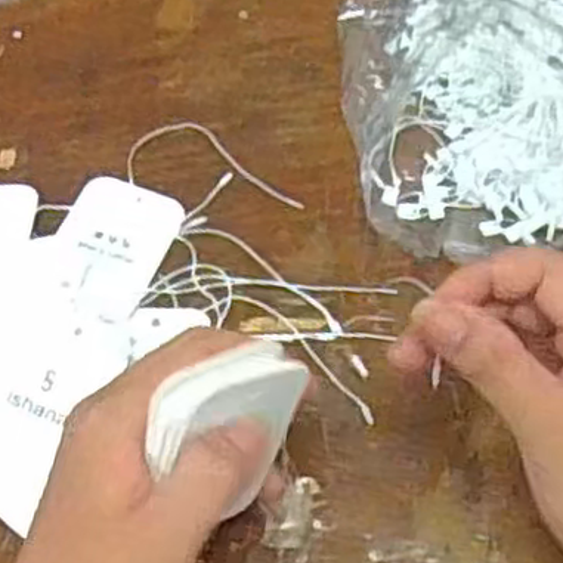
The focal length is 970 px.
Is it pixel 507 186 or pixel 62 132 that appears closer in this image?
pixel 507 186

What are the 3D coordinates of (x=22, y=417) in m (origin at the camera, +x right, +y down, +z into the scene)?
(-0.104, 0.054, 0.399)

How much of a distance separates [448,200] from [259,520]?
16.8 centimetres

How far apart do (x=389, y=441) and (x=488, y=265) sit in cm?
11.0

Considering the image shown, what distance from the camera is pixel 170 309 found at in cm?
43.3

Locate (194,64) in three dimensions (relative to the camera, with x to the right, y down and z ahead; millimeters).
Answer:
(-46, -114, 505)

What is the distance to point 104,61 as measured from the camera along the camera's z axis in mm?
506

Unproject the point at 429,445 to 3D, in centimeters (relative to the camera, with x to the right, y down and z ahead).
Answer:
(6.0, 6.6, 39.5)

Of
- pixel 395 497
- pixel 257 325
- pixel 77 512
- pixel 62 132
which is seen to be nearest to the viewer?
pixel 77 512

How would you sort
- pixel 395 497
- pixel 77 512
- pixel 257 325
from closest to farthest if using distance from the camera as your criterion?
pixel 77 512 < pixel 395 497 < pixel 257 325

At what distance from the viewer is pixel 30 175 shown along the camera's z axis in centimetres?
47.1

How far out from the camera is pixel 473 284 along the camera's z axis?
316 mm

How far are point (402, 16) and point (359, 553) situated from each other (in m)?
0.254

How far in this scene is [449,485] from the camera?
15.24 inches

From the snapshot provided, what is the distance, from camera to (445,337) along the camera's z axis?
31.1 cm

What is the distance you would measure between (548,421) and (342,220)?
17.0 centimetres

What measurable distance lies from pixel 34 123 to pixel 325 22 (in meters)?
0.160

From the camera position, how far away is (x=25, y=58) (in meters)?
0.513

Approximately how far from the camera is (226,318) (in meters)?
0.428

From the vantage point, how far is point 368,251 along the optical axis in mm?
440

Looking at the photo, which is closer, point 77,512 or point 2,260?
point 77,512

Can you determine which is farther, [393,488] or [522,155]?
[522,155]

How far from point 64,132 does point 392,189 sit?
16.8 cm
